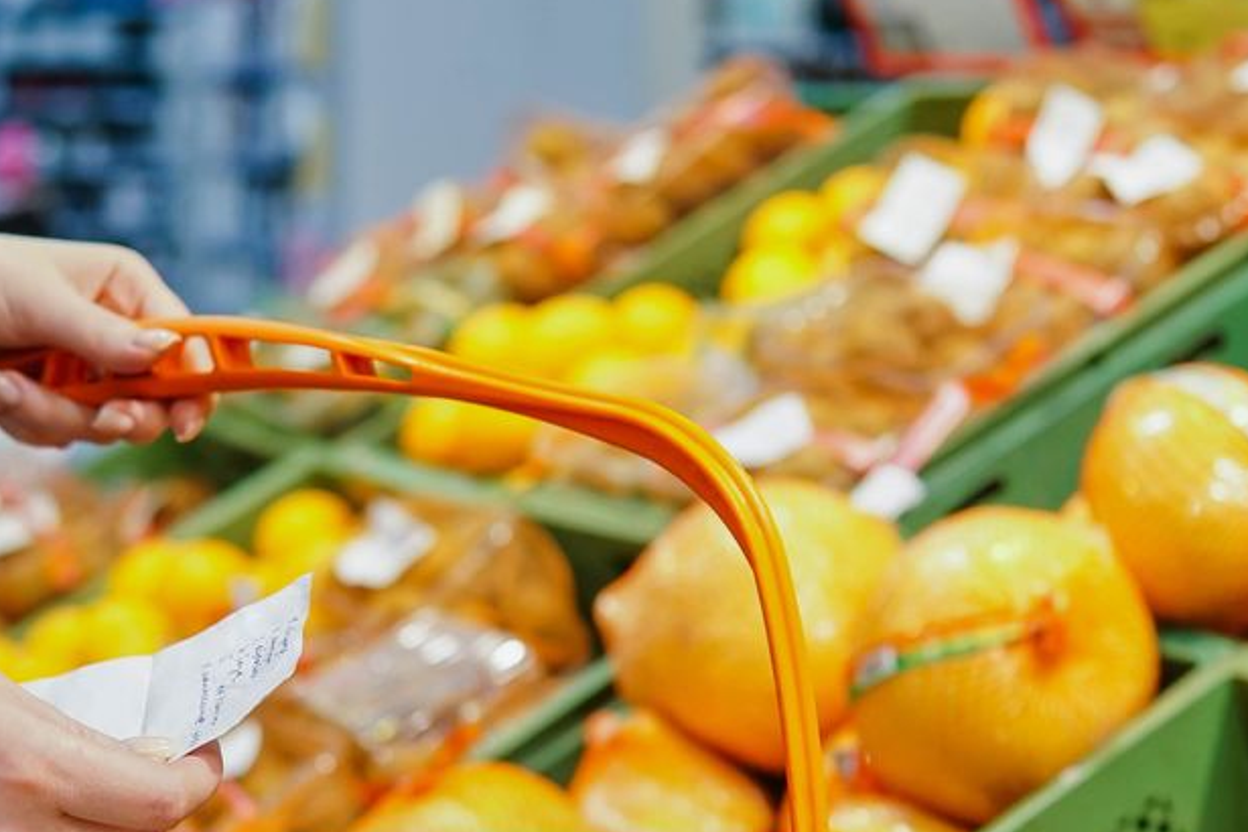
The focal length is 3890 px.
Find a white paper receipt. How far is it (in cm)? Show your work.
Position in the image: (191, 676)
Endpoints: (76, 719), (307, 621)
Size in pixels = sqrt((307 - 76)^2 + (719 - 621)^2) = 251 px
True size ≈ 7.0 cm
Depth = focal length * true size / size in pixels = 3890 * 7.0 / 251 = 108.5 cm
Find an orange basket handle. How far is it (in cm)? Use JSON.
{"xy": [492, 390], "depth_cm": 113.6}
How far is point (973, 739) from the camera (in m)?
1.691
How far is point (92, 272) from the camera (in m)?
1.367
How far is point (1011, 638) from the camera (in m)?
1.675
